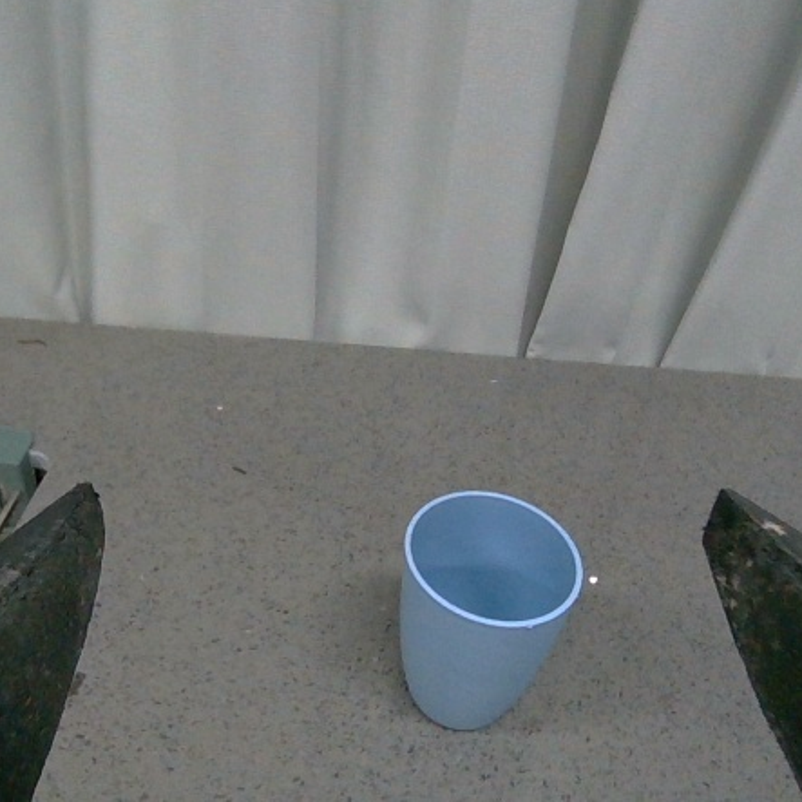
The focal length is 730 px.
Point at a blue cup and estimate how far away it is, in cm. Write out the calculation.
Pixel: (491, 583)
Endpoints: (480, 727), (499, 494)
Apparent span = √((499 − 480)² + (727 − 494)²) = 234 px
True span ≈ 11.4 cm
Depth = focal length × true span ÷ apparent span = 730 × 11.4 ÷ 234 = 35.6 cm
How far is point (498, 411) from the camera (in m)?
0.596
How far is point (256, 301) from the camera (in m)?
0.645
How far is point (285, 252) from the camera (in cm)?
61.5
